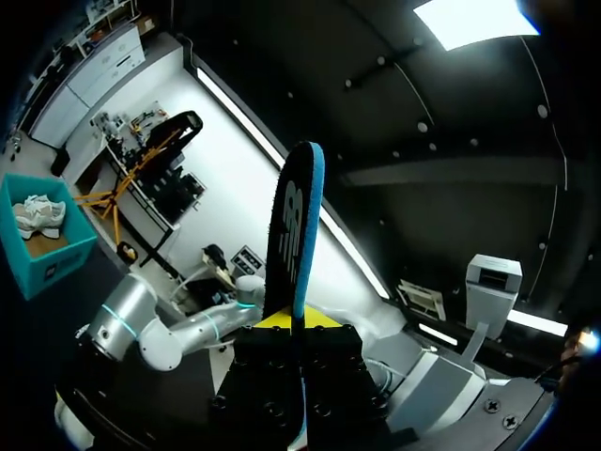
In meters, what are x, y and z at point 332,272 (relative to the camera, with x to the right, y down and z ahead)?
(0.670, 0.845, 3.856)

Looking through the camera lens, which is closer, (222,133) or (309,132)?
(222,133)

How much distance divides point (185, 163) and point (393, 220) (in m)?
3.596

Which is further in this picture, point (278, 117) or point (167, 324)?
point (278, 117)

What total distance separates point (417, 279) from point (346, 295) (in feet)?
5.099

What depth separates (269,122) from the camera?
272.8 centimetres

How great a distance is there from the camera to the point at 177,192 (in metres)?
2.233

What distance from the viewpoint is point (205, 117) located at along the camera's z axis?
2561mm

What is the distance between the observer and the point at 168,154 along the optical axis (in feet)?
6.269

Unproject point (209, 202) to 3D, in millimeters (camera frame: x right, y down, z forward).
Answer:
(-1331, -417, 2736)

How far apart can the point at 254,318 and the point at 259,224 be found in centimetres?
259.0

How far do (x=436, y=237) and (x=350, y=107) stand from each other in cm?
233.1

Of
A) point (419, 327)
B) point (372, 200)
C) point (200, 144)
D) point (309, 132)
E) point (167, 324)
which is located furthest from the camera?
point (419, 327)

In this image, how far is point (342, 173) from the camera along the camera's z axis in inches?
118.66

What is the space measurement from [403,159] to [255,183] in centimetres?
218.3

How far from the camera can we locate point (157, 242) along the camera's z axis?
2491 millimetres

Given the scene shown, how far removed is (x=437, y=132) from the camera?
156.5 cm

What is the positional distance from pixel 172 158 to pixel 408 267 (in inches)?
183.52

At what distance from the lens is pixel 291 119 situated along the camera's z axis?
2837mm

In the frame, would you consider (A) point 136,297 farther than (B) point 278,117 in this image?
No

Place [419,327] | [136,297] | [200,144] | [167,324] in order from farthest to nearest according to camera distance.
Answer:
[419,327], [200,144], [167,324], [136,297]

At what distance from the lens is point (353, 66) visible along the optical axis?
5.329 feet

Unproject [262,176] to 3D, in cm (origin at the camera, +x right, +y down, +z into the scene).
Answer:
(-59.3, -87.7, 309.5)
